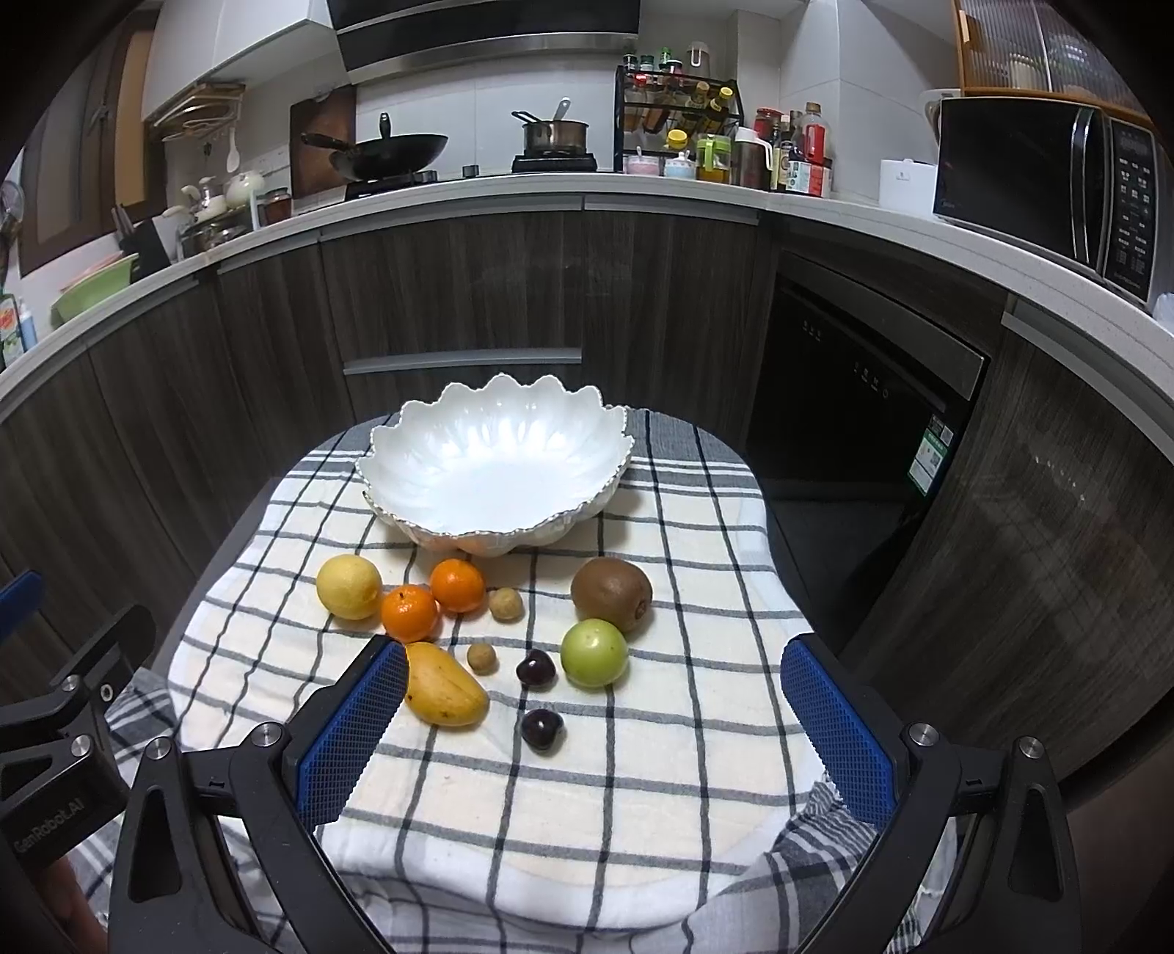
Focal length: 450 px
**Counting objects from the left edge of the photo, would the kiwi be counted before the wok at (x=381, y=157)?
a: yes
b: no**
b

**In a mirrored copy of this image, which would be further right, the wok or the kiwi?
a: the kiwi
b: the wok**
b

**To make the green round fruit at (x=593, y=654) as far from the camera as the wok, which way would the green round fruit at (x=593, y=654) need to move, toward the camera or away from the camera?
a: toward the camera
b: away from the camera**
b

